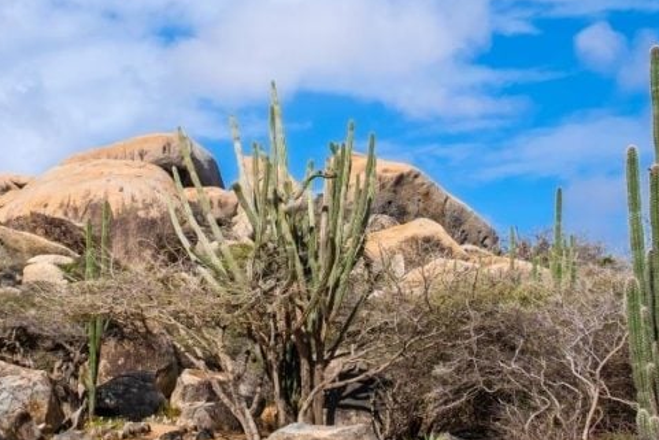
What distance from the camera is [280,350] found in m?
14.0

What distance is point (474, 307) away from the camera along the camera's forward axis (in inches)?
559

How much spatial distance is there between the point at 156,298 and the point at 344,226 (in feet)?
9.20

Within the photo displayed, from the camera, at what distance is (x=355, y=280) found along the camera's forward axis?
1522 centimetres

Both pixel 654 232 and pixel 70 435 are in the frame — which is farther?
pixel 70 435

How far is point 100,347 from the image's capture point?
17923mm

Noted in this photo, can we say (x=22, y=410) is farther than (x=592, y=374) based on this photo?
Yes

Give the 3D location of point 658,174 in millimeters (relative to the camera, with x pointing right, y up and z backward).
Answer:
(2601, 366, -9233)

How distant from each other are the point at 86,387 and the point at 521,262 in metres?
9.59

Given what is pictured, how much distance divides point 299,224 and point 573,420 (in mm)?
5158

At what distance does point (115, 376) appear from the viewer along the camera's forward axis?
1835 centimetres

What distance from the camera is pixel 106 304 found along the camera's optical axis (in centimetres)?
1509

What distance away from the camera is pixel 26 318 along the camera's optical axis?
57.0 ft

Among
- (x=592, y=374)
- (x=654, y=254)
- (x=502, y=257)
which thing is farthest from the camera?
(x=502, y=257)

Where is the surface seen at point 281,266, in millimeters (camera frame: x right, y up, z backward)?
(-602, -578, -13768)

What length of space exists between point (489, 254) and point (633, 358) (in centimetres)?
1737

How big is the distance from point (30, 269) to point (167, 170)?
11.8 meters

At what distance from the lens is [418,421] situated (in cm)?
1469

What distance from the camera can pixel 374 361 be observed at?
14138mm

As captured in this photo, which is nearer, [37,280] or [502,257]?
[37,280]

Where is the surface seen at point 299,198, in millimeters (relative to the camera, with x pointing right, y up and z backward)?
(-383, 272, -13819)

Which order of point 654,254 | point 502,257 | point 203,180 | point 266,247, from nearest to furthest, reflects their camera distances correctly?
point 654,254 < point 266,247 < point 502,257 < point 203,180

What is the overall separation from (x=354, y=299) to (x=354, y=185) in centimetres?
186
